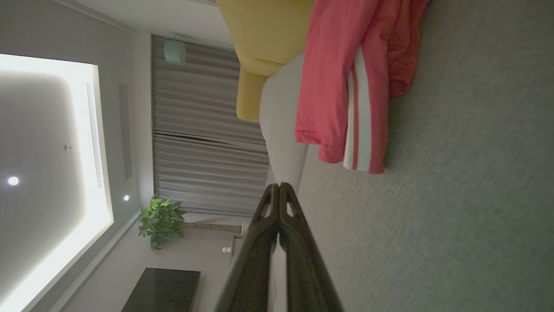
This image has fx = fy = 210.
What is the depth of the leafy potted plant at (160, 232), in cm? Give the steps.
Physical size ~ 74.0 cm
Edges: (158, 250), (164, 201)
Size in pixels = sqrt((164 - 158)**2 + (250 - 201)**2) = 49 px
Depth = focal length * physical size / size in pixels = 210 * 74.0 / 49 = 317.1 cm
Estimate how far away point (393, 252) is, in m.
0.160
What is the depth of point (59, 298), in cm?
219.8
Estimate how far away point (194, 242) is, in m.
3.474
